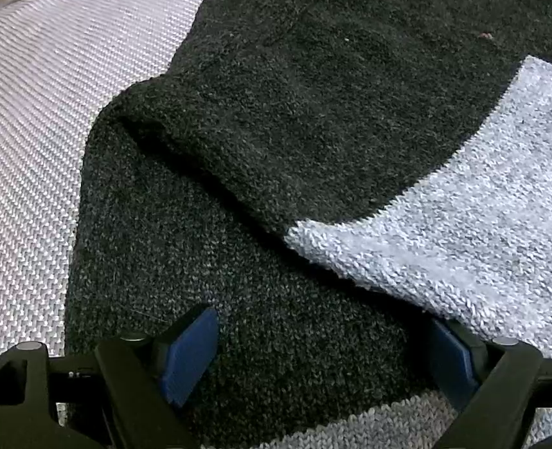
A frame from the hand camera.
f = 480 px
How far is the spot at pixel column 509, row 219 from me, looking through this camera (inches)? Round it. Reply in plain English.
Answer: Seen from the camera, the spot at pixel column 509, row 219 lies at a depth of 6 inches.
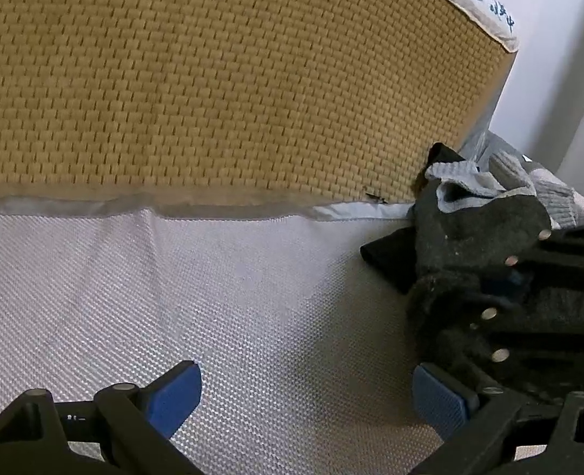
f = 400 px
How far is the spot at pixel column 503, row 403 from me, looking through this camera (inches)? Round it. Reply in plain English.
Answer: Seen from the camera, the spot at pixel column 503, row 403 lies at a depth of 3 inches.
